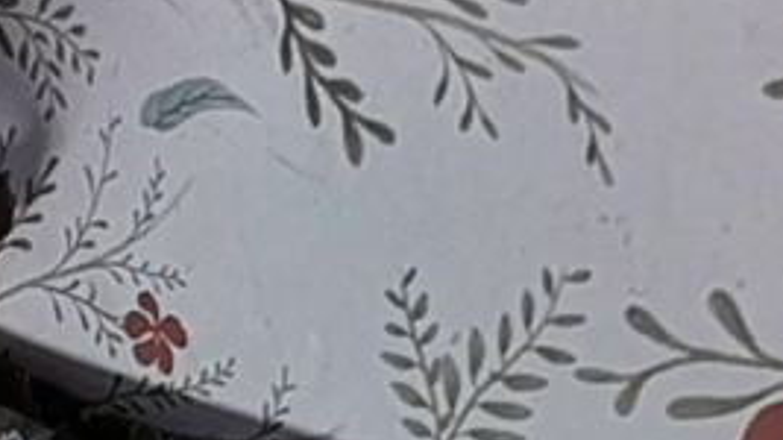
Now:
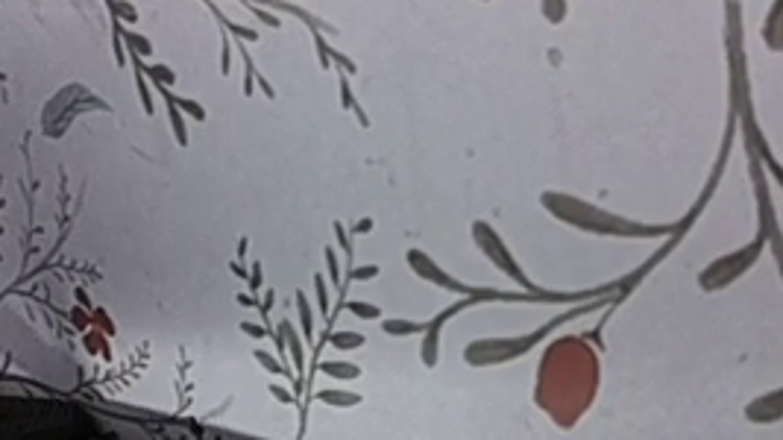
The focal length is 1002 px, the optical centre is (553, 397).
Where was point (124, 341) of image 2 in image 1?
[198, 355]
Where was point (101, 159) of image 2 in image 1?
[223, 162]
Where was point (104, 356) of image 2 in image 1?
[161, 368]
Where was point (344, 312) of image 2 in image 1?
[529, 355]
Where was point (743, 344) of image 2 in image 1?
out of view
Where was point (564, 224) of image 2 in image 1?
out of view
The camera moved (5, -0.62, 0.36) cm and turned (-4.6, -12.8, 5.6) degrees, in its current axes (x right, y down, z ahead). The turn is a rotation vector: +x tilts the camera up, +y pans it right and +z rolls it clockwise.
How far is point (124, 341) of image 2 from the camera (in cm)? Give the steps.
In image 1: (198, 355)
Lens distortion: too large to triangulate
Depth by eye ≈ 15.8 cm
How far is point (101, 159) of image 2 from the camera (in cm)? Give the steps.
In image 1: (223, 162)
Lens distortion: too large to triangulate
Depth by eye ≈ 14.3 cm
